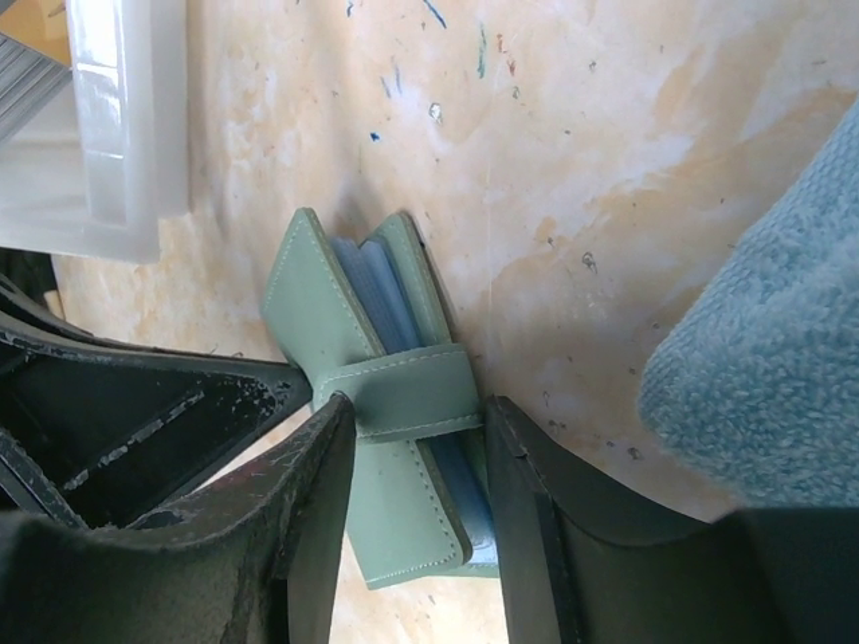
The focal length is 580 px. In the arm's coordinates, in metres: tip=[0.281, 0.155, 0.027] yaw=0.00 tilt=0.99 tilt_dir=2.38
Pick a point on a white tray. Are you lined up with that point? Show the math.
White tray: at (125, 161)
Spot straight below the gripper: (422, 405)
Error right in the picture ≈ -0.147 m
Error up in the picture ≈ 0.061 m
Picture right, in the arm's axes = (cos(yaw), sin(yaw)) = (cos(0.00), sin(0.00)) = (1.000, 0.000)
Picture up, in the arm's axes = (-sin(yaw), cos(yaw)) = (0.000, 1.000)
Move = error right * picture right + error up * picture up = -0.147 * (1.000, 0.000) + 0.061 * (0.000, 1.000) = (-0.147, 0.061) m
New position = tip + move = (0.281, 0.155) + (-0.147, 0.061) = (0.134, 0.216) m
Distance to move = sqrt((-0.147)^2 + 0.061^2) = 0.159 m
Lined up (within 0.02 m)? 0.159 >= 0.02, so no
